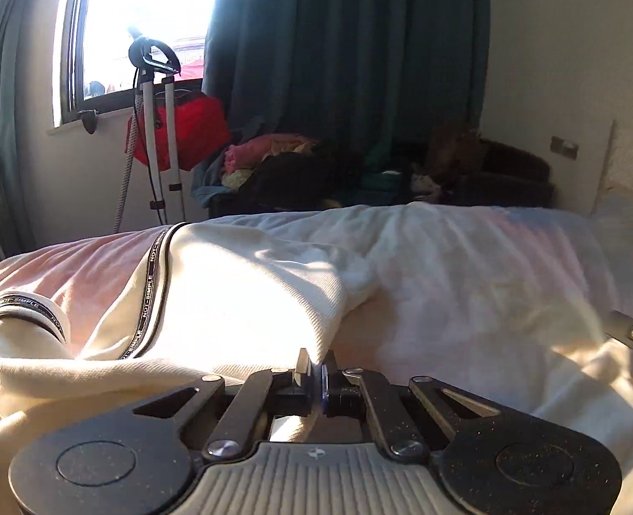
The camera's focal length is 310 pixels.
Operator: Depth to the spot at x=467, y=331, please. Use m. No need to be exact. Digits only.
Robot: 0.25
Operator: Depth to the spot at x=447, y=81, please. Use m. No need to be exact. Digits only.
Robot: 1.53
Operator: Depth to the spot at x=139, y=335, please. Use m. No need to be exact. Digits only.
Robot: 0.21
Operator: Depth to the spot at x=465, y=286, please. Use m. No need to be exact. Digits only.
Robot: 0.32
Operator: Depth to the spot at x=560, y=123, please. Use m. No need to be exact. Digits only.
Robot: 1.18
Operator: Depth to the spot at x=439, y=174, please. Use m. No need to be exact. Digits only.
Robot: 1.44
